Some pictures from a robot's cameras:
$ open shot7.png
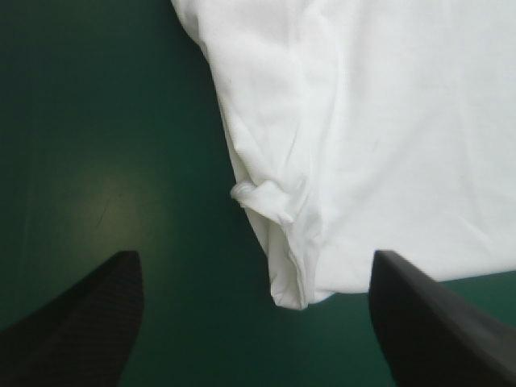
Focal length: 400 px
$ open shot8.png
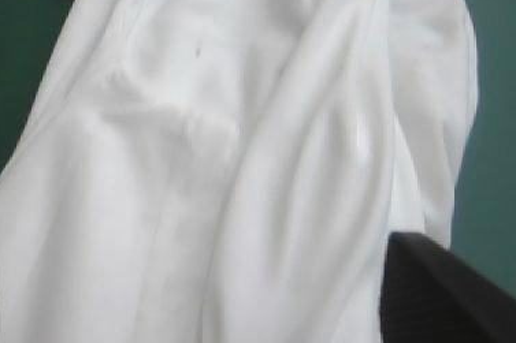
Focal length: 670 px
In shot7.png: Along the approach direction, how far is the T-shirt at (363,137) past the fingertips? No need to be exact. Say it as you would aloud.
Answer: sixteen centimetres
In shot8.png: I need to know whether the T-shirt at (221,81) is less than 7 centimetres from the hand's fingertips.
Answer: nope
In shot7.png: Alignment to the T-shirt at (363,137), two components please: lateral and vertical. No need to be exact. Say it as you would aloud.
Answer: right by seven centimetres, up by zero centimetres
